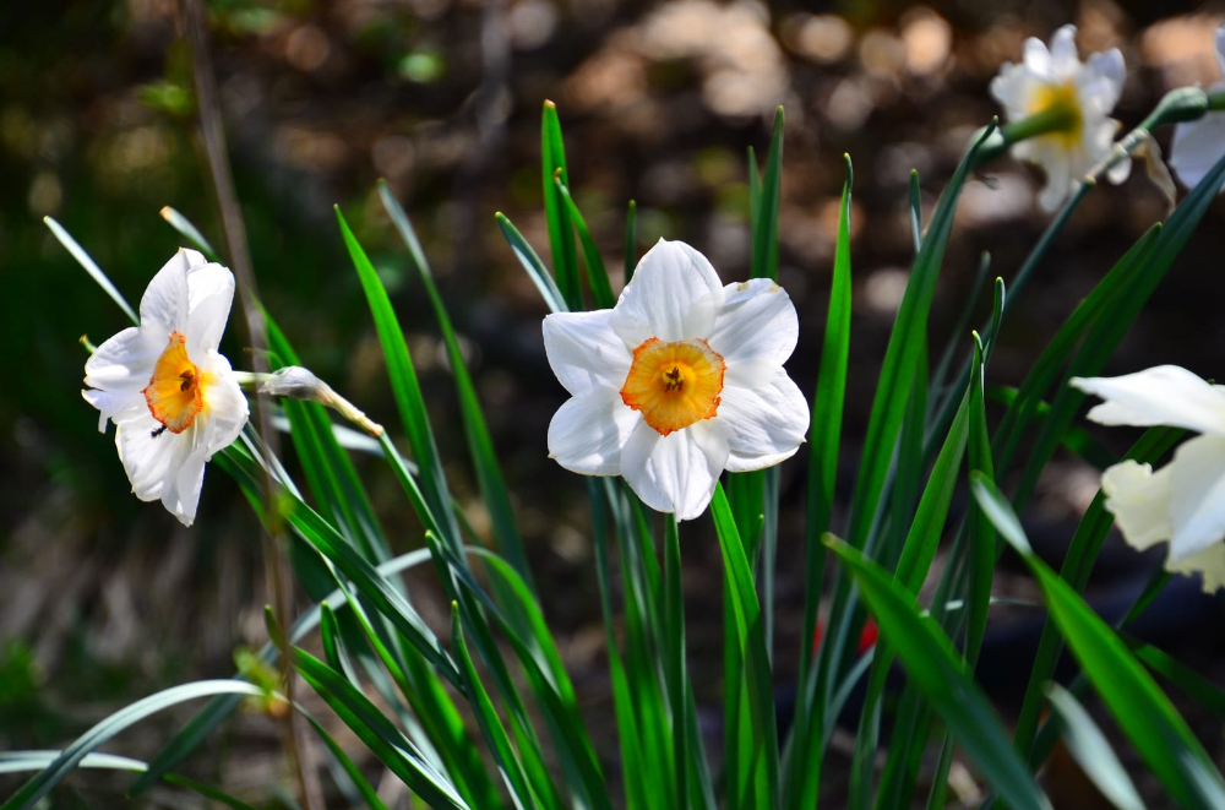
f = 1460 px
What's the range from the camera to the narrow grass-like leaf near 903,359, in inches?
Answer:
Roughly 16.3 in.
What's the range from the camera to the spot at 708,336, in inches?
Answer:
Roughly 14.1 in.
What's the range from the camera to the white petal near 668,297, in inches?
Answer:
Roughly 13.8 in.
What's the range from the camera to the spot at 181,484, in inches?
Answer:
Roughly 13.9 in.
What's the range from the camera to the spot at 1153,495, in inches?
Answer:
Roughly 12.3 in.
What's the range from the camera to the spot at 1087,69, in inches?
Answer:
Roughly 18.7 in.
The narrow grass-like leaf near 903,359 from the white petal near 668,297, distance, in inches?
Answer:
Roughly 3.7 in.
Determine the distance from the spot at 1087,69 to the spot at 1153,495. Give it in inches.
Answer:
Roughly 8.4 in.
